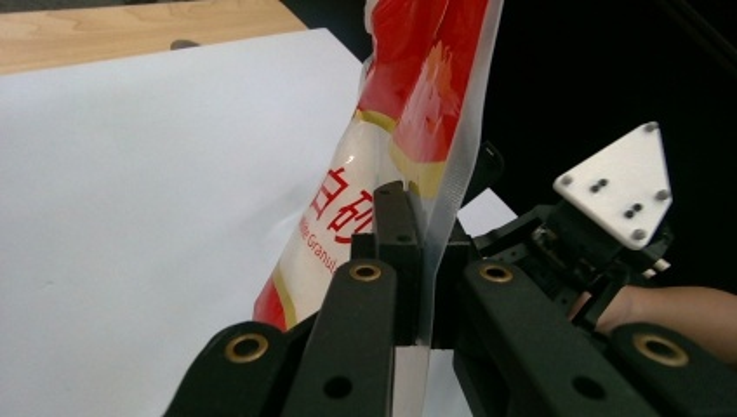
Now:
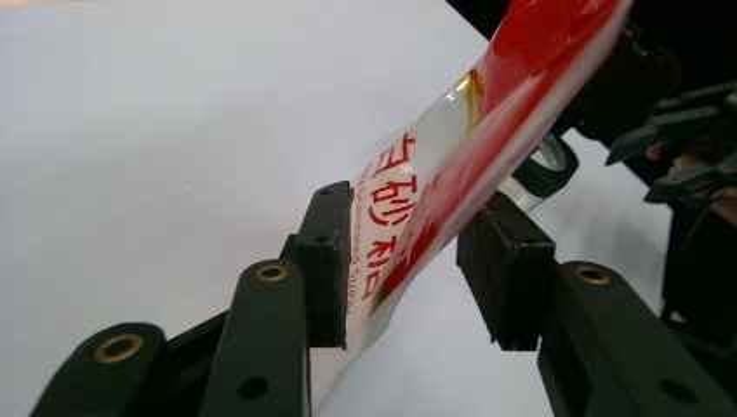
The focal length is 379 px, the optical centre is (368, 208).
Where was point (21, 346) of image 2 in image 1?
out of view
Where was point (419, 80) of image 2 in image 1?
[308, 138]
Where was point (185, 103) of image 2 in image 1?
[45, 191]
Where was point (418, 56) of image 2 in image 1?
[308, 112]
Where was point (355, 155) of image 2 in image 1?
[233, 227]
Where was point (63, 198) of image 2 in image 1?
out of view
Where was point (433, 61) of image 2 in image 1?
[324, 116]
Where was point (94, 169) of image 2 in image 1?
out of view
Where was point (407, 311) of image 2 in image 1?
hidden
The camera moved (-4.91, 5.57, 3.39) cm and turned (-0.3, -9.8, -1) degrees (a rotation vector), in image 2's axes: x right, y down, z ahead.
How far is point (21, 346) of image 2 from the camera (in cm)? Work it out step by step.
Same point in image 1: out of view, so can't triangulate
Estimated depth ~ 15.4 cm
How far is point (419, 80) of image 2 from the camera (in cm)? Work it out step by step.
Same point in image 1: (308, 138)
Lens distortion: small
Without the rotation = (308, 138) rotated by (0.3, 9.8, 1) degrees = (375, 136)
Disparity in y = 136 - 80 = 56 px
Pixels from centre = 136 - 208 = -72 px
Depth = (focal length * move down - pixels from centre * move ahead) / disparity = (379 * 5.57 - (-72) * 3.39) / 56 = (2111.03 - (-244.08)) / 56 = 2355.11 / 56 = 42.1 cm
